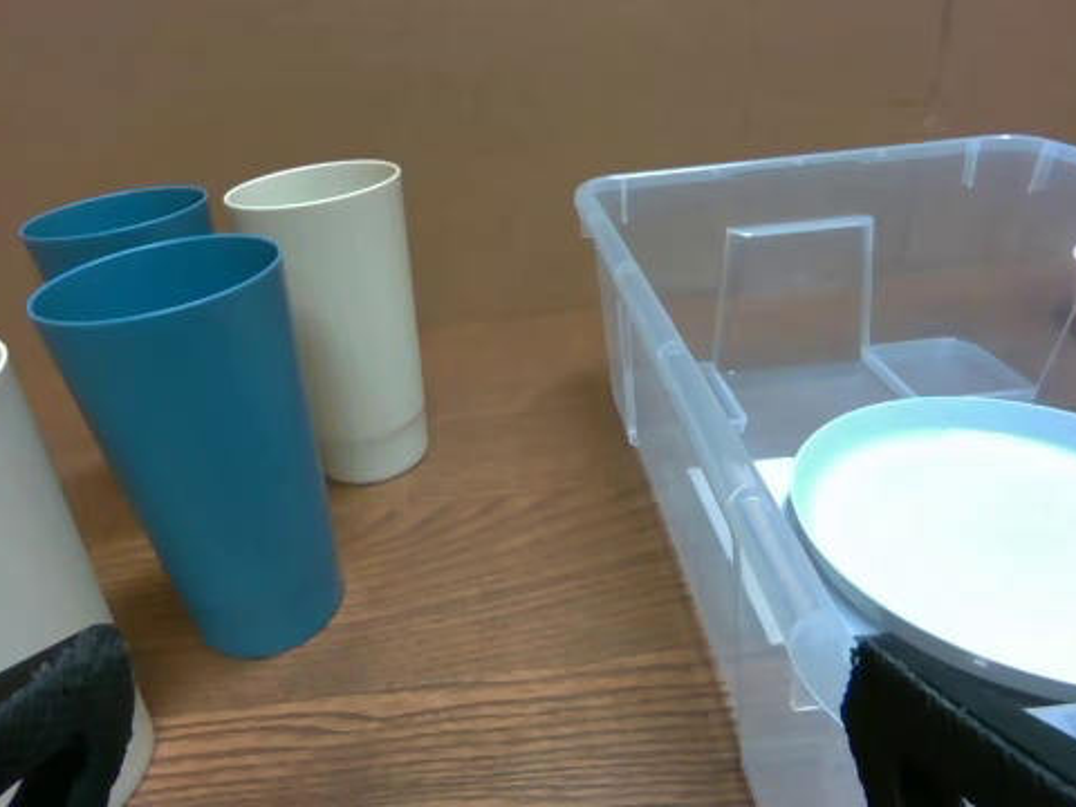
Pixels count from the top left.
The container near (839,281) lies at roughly 45 cm from the camera.
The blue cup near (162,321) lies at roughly 23 cm from the camera.
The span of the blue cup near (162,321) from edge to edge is 7 cm.
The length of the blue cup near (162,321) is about 18 cm.
